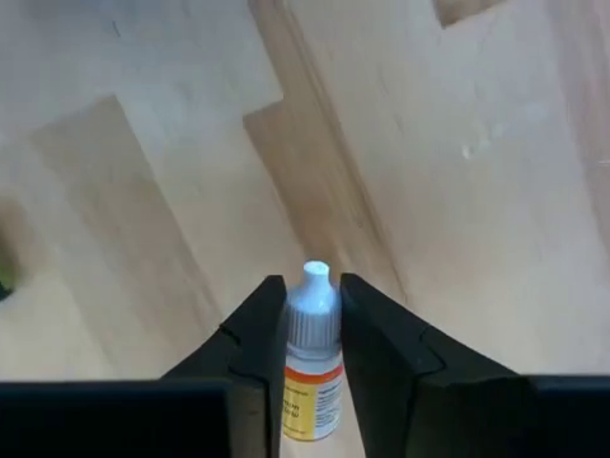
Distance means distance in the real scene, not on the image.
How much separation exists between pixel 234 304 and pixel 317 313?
0.041m

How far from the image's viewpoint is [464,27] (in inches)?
4.24

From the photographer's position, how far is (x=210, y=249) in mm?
124

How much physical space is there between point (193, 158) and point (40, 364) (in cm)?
9.1

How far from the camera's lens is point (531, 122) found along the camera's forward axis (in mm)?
114

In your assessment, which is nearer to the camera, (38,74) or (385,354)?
(385,354)

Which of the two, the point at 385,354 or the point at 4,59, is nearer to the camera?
the point at 385,354

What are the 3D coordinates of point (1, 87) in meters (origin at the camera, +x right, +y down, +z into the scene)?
(-0.087, -0.041, 0.112)

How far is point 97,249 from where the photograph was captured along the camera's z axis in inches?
4.91

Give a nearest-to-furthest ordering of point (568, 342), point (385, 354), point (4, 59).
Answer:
1. point (385, 354)
2. point (4, 59)
3. point (568, 342)

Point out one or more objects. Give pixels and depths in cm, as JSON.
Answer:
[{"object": "small white-capped dropper bottle", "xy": [310, 350], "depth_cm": 10.0}]

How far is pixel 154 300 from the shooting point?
12.9 centimetres

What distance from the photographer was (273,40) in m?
0.109

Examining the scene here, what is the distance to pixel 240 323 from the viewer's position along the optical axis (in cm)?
7.6

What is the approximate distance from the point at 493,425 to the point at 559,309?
0.102 meters

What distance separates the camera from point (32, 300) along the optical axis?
0.425ft

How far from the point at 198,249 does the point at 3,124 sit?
68 millimetres

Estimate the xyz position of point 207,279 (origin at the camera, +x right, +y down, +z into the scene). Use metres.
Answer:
(-0.030, 0.016, 0.127)
